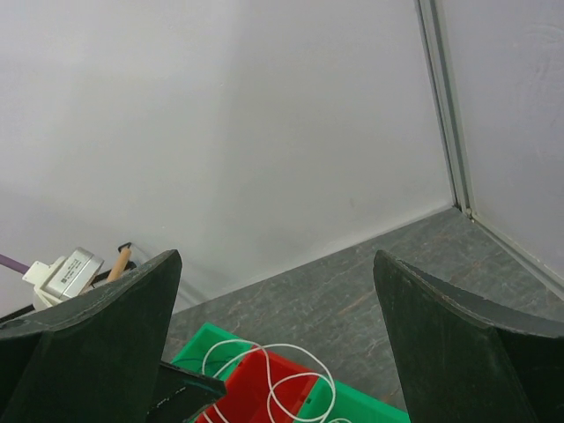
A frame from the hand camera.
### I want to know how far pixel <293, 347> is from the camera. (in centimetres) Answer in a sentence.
The camera sees pixel <293, 347> at a depth of 56.3cm.

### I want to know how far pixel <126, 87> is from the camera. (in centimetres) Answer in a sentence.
The camera sees pixel <126, 87> at a depth of 57.6cm.

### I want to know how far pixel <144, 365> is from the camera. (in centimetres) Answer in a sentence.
The camera sees pixel <144, 365> at a depth of 11.1cm.

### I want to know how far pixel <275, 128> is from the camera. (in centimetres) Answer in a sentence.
The camera sees pixel <275, 128> at a depth of 62.7cm.

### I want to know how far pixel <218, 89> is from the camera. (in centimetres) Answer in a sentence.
The camera sees pixel <218, 89> at a depth of 58.9cm.

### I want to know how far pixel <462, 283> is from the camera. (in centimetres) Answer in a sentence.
The camera sees pixel <462, 283> at a depth of 53.7cm.

